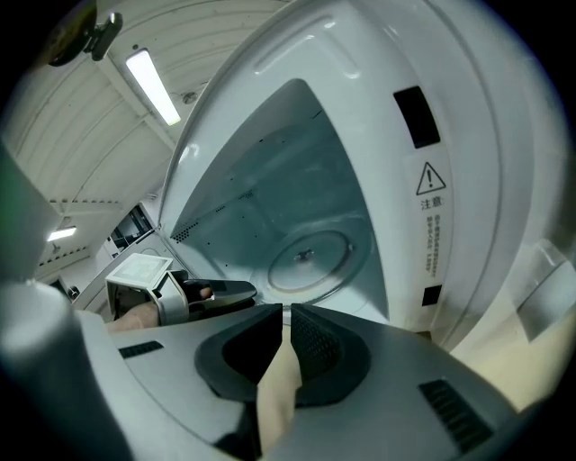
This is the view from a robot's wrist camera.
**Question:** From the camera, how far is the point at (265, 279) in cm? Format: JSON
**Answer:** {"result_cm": 27.5}

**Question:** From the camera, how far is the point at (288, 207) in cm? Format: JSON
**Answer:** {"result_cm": 37.4}

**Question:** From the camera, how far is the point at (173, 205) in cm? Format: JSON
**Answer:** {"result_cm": 12.7}

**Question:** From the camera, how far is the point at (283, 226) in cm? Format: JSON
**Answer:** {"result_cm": 41.7}

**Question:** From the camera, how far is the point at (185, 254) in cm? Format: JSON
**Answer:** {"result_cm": 22.0}

